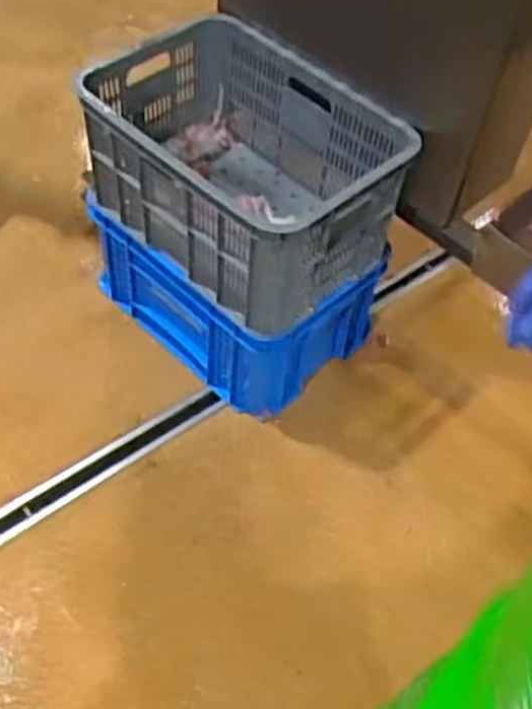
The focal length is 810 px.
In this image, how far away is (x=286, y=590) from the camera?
136.7 centimetres

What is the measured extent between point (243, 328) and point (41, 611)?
569 millimetres

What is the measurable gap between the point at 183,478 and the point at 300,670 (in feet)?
1.253

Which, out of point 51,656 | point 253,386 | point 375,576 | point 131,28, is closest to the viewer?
point 51,656

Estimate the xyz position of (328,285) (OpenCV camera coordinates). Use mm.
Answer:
(106, -118, 1397)

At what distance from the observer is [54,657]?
1262 mm

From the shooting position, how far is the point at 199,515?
1.418 metres

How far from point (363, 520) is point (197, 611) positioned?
0.333m

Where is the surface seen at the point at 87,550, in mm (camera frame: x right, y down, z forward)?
(-303, 333, 1374)

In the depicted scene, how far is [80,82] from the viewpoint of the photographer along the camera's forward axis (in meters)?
1.401

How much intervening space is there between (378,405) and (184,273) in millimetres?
473

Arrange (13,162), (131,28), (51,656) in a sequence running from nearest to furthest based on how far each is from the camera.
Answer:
(51,656), (13,162), (131,28)

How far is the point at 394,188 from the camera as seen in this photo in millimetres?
1340

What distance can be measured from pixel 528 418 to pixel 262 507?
0.558 meters

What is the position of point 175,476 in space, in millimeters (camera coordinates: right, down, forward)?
(-163, 218, 1453)

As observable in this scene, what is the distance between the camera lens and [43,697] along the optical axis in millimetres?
1221

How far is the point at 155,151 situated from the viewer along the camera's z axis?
1266mm

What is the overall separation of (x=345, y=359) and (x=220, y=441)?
0.326 m

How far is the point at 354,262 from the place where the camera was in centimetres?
141.3

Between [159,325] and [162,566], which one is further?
[159,325]

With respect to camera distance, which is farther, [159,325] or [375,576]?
[159,325]

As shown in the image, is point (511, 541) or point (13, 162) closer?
point (511, 541)

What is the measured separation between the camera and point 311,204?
155.3 cm
